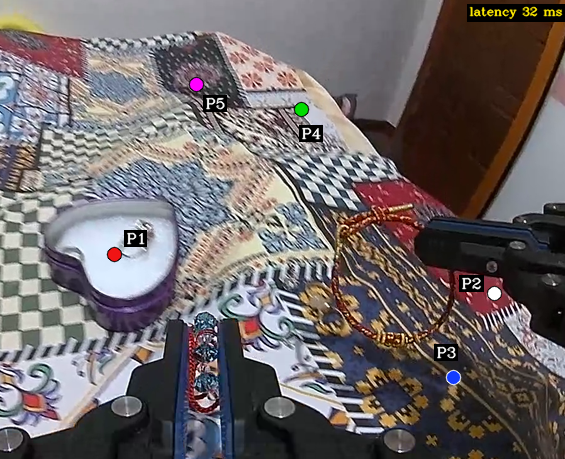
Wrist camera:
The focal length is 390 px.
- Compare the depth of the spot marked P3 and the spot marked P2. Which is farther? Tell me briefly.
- It's the spot marked P2.
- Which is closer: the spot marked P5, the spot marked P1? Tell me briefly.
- The spot marked P1 sits closer.
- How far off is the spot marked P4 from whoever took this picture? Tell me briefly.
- The depth is 68.0 cm.
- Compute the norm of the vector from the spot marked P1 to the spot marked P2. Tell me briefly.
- I get 32.1 cm.
